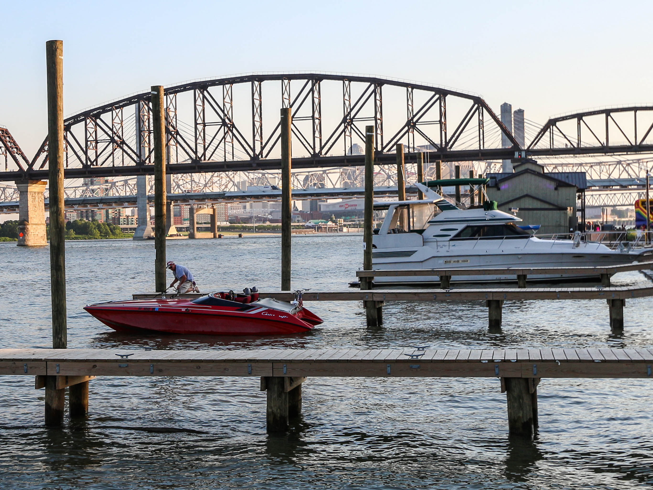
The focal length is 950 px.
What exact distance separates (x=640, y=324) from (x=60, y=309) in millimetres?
16863

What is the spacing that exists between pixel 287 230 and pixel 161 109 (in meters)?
8.13

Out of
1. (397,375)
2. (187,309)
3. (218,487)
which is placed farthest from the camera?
(187,309)

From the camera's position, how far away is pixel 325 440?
43.2 ft

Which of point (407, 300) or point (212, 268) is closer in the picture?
point (407, 300)

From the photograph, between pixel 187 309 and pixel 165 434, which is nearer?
pixel 165 434

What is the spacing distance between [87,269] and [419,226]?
141ft

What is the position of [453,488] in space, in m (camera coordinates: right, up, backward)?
(1.43, -2.74, -10.85)

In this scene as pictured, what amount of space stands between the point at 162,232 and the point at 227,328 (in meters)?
5.25

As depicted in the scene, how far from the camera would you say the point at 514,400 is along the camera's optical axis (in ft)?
42.6

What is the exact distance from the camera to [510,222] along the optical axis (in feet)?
130

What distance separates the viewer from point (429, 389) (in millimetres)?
17112

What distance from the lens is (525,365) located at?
497 inches

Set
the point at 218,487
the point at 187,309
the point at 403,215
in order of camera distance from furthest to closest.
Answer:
the point at 403,215 > the point at 187,309 > the point at 218,487

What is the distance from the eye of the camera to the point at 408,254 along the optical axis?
3999 centimetres

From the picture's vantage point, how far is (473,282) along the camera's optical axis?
39301 mm

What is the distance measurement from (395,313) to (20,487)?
22377 mm

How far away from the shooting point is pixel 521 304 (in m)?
34.9

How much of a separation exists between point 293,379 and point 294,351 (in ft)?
1.89

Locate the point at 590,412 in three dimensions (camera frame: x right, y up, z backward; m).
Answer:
(4.00, -2.55, -14.82)

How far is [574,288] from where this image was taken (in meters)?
33.4

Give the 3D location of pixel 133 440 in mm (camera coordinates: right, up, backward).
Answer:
(-2723, -2768, -13276)

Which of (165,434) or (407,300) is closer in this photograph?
(165,434)
